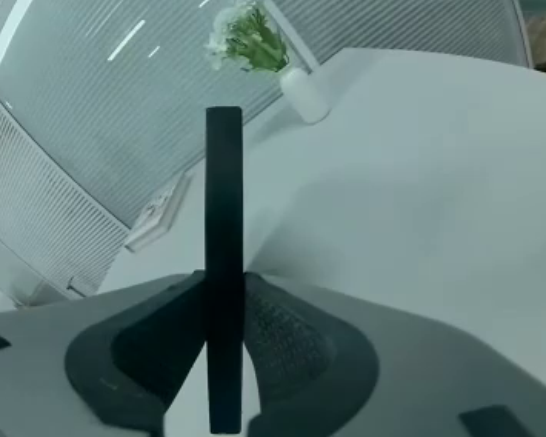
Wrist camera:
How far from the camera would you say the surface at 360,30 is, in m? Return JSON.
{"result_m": 0.606}
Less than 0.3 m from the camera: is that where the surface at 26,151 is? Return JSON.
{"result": false}
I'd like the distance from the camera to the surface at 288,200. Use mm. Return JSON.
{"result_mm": 341}
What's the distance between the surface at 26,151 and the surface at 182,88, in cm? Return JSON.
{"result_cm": 83.1}
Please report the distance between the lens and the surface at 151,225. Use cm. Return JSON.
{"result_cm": 54.7}
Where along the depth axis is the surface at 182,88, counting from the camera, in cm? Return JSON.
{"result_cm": 64.4}
